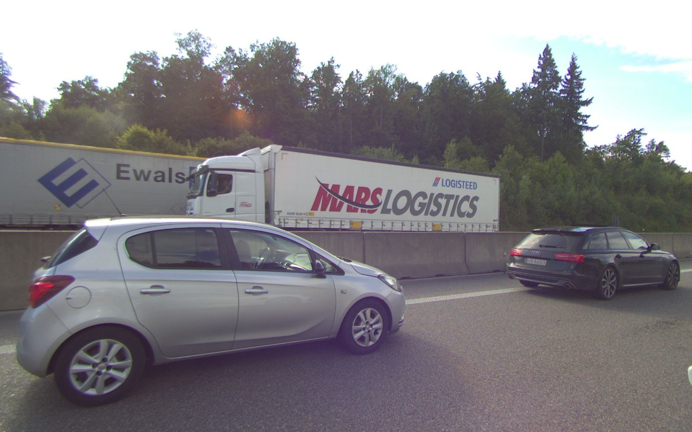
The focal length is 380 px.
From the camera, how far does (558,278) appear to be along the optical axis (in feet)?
24.3

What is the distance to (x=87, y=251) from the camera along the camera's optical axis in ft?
9.83

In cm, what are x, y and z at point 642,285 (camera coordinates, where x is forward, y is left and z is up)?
(894, -700, -158)

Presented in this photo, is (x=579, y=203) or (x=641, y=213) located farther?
(x=641, y=213)

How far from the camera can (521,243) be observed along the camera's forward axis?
26.6 ft

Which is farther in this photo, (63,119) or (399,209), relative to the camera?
(63,119)

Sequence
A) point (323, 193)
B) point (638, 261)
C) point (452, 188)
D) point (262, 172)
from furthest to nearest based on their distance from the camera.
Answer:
point (452, 188)
point (323, 193)
point (262, 172)
point (638, 261)

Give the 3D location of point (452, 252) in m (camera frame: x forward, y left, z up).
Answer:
(10.74, -3.03, -1.00)

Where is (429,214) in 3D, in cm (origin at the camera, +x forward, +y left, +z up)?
(1904, -423, 6)

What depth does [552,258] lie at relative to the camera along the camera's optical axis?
7.63 m

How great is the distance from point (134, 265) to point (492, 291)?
272 inches

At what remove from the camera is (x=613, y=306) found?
6.92 metres

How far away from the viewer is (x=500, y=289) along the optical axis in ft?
26.9

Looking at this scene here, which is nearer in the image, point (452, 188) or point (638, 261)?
point (638, 261)

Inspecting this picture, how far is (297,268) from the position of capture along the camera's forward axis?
3.84 m

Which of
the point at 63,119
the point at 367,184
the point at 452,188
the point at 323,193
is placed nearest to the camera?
the point at 323,193

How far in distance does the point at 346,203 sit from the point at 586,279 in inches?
408

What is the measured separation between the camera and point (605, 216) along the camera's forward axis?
56927mm

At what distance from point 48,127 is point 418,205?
50190 millimetres

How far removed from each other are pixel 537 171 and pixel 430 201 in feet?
149

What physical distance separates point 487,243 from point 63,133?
54.3m

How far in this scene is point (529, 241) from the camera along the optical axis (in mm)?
8097

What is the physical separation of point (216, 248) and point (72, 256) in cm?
108
